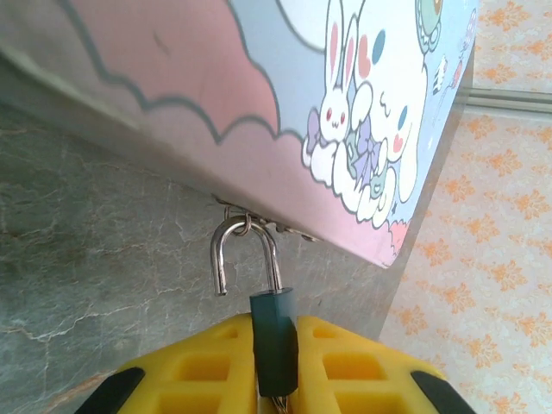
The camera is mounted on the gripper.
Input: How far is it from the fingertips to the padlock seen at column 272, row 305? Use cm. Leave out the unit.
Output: 1.5
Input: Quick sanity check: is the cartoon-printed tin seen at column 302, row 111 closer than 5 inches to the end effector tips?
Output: yes
